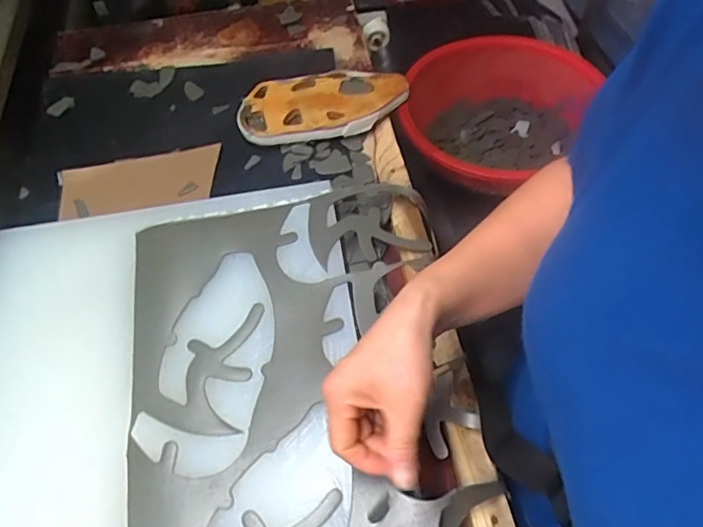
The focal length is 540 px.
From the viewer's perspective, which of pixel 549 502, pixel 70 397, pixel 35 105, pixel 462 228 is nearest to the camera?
pixel 549 502

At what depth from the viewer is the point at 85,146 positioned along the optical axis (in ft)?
2.259

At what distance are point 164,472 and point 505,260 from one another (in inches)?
12.33

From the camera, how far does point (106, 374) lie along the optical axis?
20.31 inches

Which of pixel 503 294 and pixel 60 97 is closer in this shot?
pixel 503 294

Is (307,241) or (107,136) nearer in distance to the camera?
(307,241)

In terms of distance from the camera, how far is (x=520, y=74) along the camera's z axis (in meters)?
1.089

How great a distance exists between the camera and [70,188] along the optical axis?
62.8cm

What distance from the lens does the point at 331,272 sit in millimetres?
522

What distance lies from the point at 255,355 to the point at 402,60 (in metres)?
1.062

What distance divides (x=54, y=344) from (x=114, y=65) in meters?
0.441

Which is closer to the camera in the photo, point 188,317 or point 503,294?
point 503,294

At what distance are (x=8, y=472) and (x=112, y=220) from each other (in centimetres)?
25.5

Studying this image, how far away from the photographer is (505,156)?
103.3cm

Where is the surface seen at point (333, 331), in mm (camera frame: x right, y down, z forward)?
(-17, 62, 486)

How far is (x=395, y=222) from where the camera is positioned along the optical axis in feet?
1.919

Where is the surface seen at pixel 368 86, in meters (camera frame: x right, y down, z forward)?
(0.021, -0.224, 0.680)

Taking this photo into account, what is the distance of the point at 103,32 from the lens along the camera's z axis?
0.760 metres

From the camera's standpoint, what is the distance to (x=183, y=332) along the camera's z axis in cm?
49.2

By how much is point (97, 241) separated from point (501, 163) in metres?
0.741

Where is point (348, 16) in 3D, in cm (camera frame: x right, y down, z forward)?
(-0.4, -37.5, 81.3)

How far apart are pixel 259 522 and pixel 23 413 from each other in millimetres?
237

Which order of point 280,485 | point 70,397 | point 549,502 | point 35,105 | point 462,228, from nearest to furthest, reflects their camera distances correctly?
point 549,502 → point 280,485 → point 70,397 → point 35,105 → point 462,228
